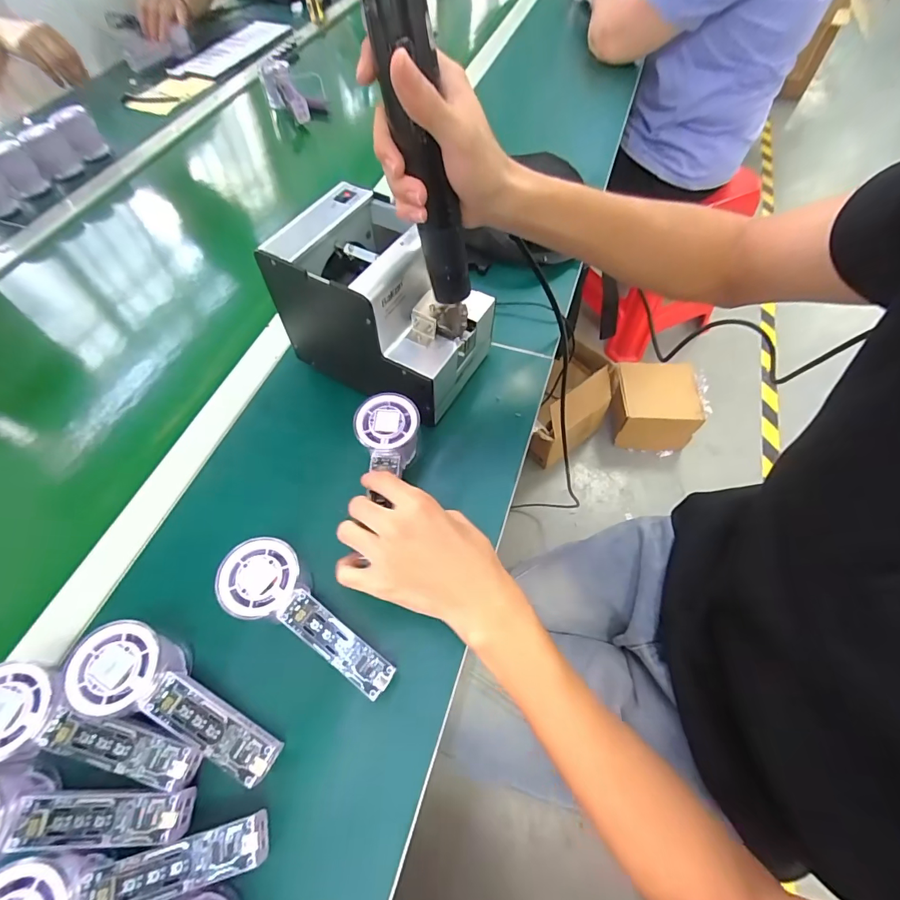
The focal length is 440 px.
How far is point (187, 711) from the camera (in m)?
0.28
